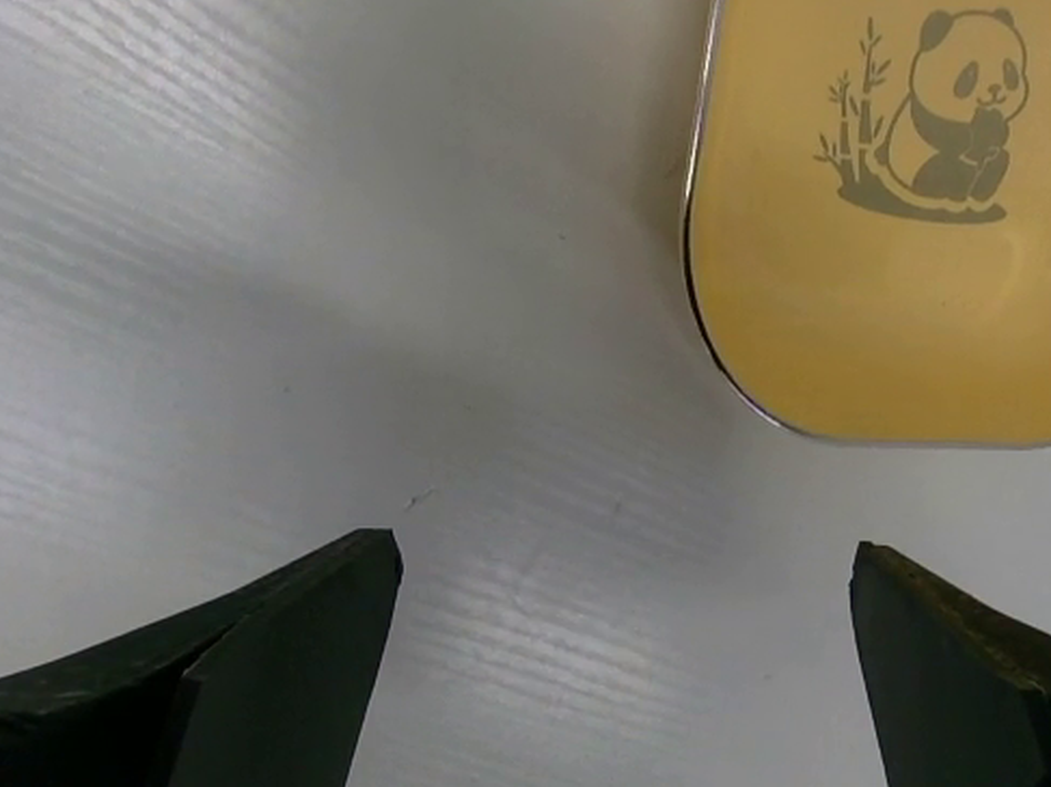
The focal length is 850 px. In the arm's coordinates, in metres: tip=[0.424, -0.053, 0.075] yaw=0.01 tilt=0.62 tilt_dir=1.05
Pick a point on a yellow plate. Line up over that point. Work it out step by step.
Yellow plate: pixel (980, 158)
Going straight down, the gripper lands at: (542, 448)
Error right in the picture ≈ 0.112 m
Error up in the picture ≈ 0.067 m
Picture right, in the arm's axes = (cos(yaw), sin(yaw)) = (cos(0.01), sin(0.01)) = (1.000, 0.010)
Picture up, in the arm's axes = (-sin(yaw), cos(yaw)) = (-0.010, 1.000)
Move = error right × picture right + error up × picture up = 0.112 × (1.000, 0.010) + 0.067 × (-0.010, 1.000) = (0.111, 0.068) m
New position = tip + move = (0.424, -0.053) + (0.111, 0.068) = (0.535, 0.015) m
Distance to move = √(0.111² + 0.068²) = 0.130 m
Lined up already (within 0.02 m)? 0.130 ≥ 0.02, so no
